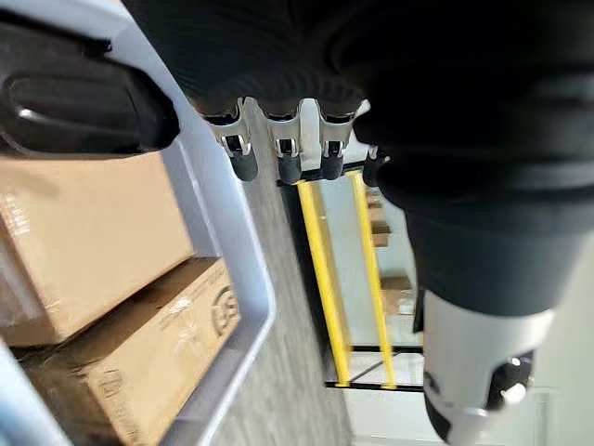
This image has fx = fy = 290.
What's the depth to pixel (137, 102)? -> Maybe 366 mm.
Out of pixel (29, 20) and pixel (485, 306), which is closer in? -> It looks like pixel (485, 306) is nearer.
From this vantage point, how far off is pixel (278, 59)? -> Somewhere near 71 mm.
